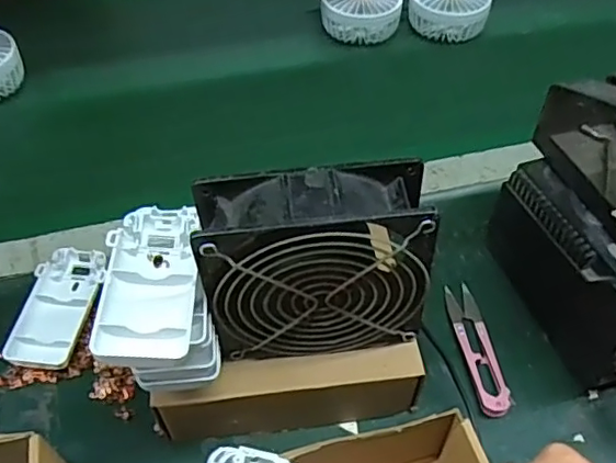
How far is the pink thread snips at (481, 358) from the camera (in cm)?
43.2
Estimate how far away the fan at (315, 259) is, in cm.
33.9
